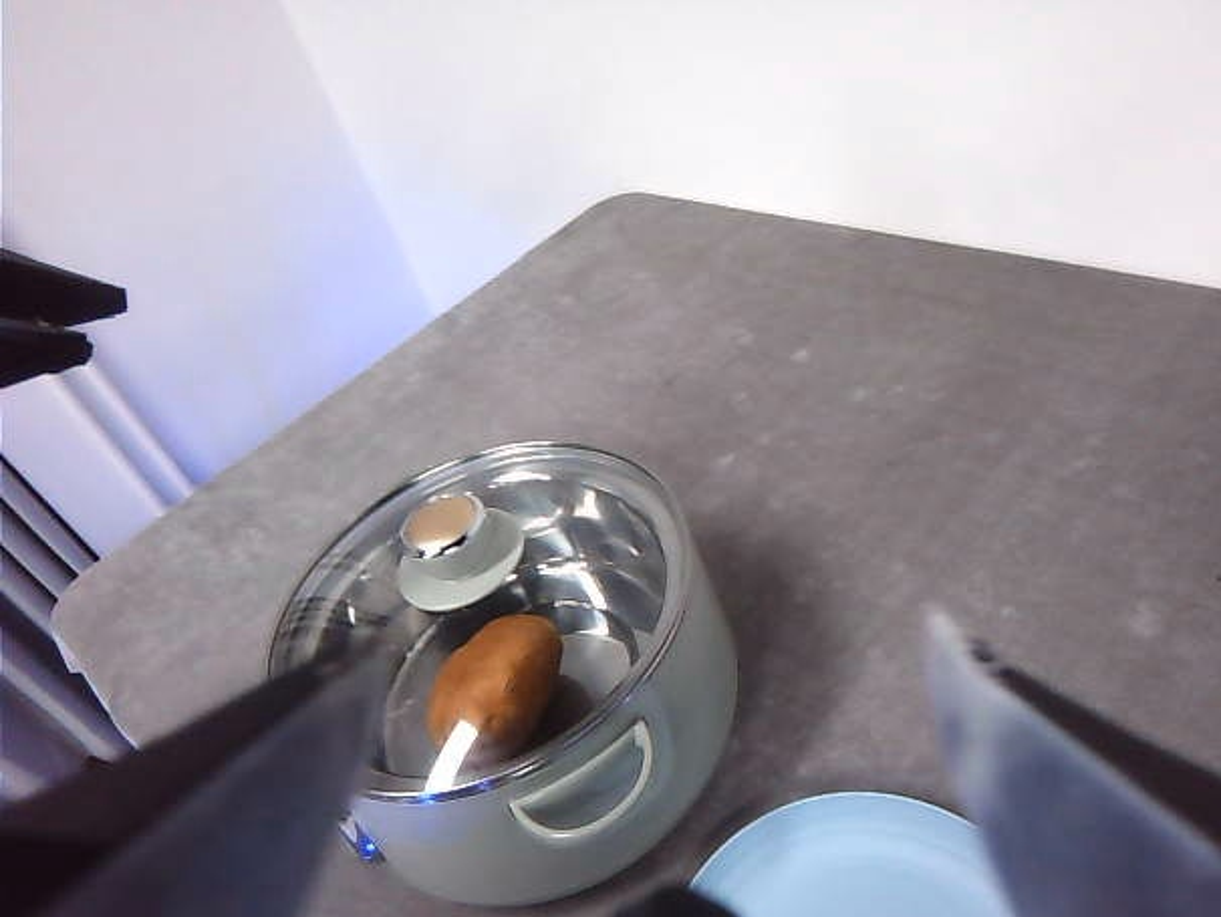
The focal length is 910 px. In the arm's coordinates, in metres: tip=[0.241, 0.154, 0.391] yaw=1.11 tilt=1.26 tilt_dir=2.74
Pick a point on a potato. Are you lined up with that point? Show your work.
Potato: pixel (494, 686)
Spot straight below the gripper: below the picture
Gap right in the picture ≈ -0.141 m
Gap up in the picture ≈ 0.223 m
Picture right, in the arm's axes = (cos(yaw), sin(yaw)) = (cos(1.11), sin(1.11)) = (0.445, 0.896)
Picture up, in the arm's axes = (-sin(yaw), cos(yaw)) = (-0.896, 0.445)
Move = gap right × picture right + gap up × picture up = -0.141 × (0.445, 0.896) + 0.223 × (-0.896, 0.445) = (-0.263, -0.027) m
New position = tip + move = (0.241, 0.154) + (-0.263, -0.027) = (-0.022, 0.127) m
Distance to move = √((-0.263)² + (-0.027)²) = 0.264 m
Lined up (within 0.02 m)? 0.264 ≥ 0.02, so no
